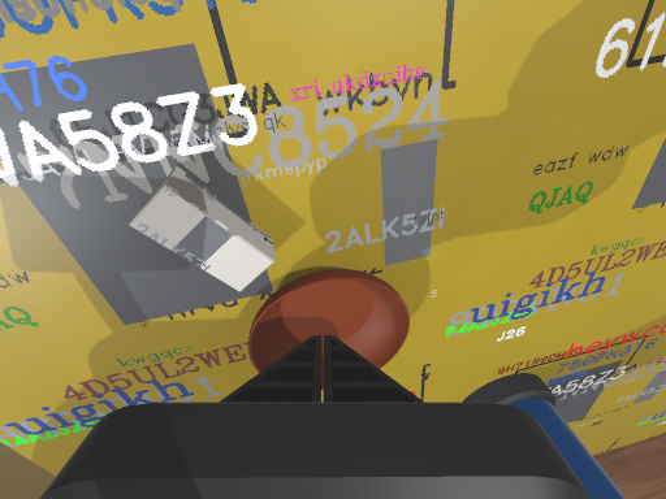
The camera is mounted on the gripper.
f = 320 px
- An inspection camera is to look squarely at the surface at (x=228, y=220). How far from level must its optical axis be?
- 1°
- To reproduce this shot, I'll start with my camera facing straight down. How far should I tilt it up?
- 36°
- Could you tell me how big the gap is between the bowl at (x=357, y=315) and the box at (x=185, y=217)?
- 1.4 cm
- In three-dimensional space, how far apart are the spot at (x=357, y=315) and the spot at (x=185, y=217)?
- 11.5 cm
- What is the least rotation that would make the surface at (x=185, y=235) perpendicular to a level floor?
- 90°
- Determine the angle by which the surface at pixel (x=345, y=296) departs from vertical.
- 90°
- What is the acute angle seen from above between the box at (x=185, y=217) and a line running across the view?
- 49°
